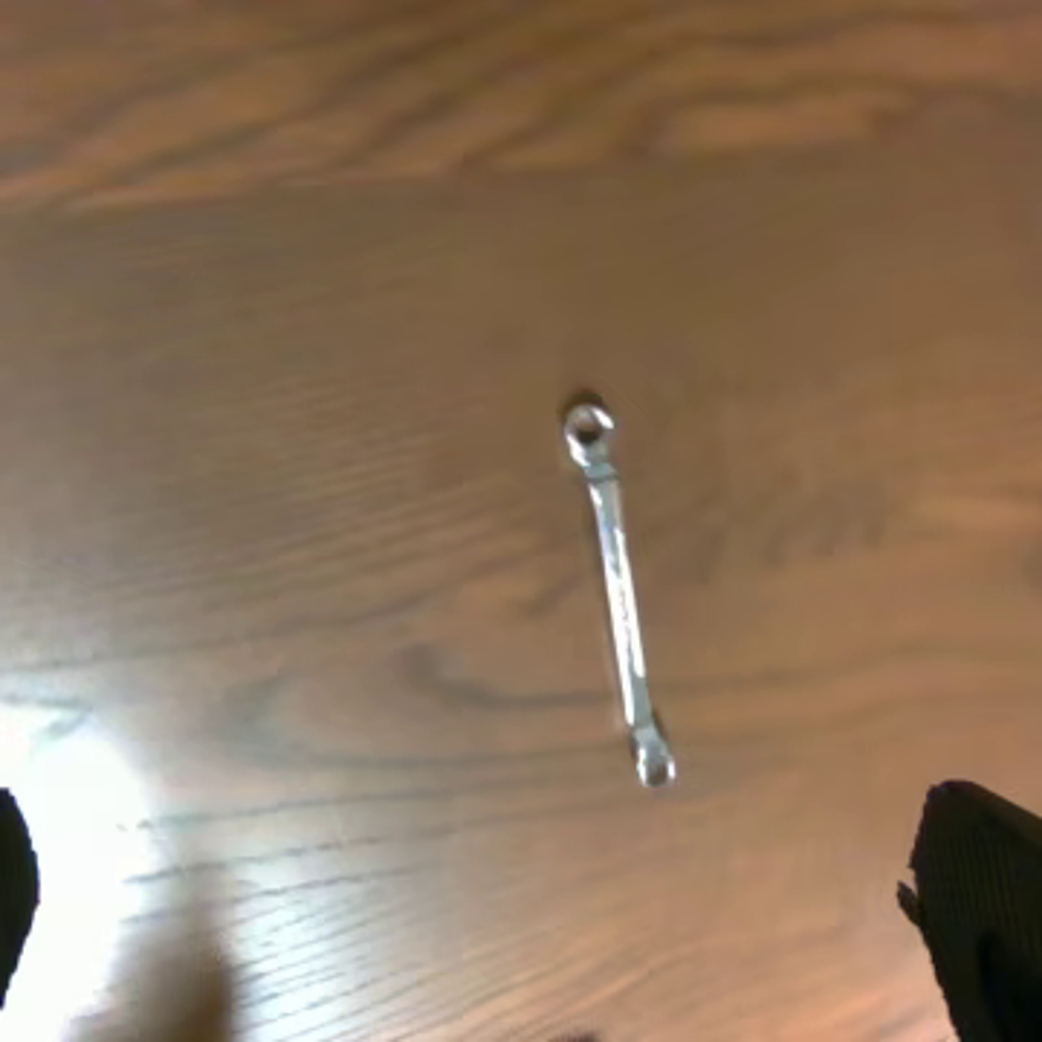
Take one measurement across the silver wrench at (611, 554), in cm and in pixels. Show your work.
True size ≈ 16.6 cm
Endpoints: (585, 402), (652, 784)
Apparent size = √((652 − 585)² + (784 − 402)²) = 388 px
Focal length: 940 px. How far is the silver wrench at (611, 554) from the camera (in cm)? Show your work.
Distance = focal length × true size ÷ apparent size = 940 × 16.6 ÷ 388 = 40.2 cm
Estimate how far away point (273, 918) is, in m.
0.382
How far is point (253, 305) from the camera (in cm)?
34.7
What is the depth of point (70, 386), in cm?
33.5
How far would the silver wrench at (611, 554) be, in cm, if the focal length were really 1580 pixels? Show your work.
Distance = focal length × true size ÷ apparent size = 1580 × 16.6 ÷ 388 = 67.6 cm
